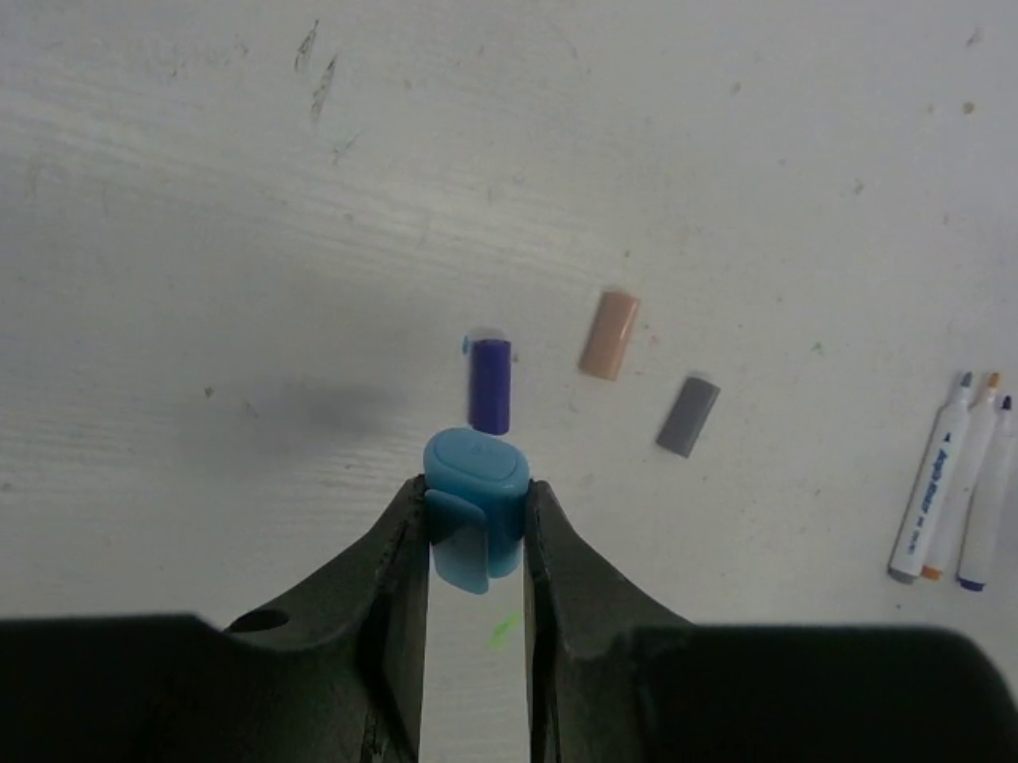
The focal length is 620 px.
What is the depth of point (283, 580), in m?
0.199
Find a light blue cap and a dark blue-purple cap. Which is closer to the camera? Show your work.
Light blue cap: at (474, 472), depth: about 13.3 cm
Dark blue-purple cap: at (489, 353), depth: about 20.1 cm
Comparison: 13.3 < 20.1
Closer to the camera: light blue cap
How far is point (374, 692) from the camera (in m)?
0.071
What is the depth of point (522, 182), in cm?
19.9
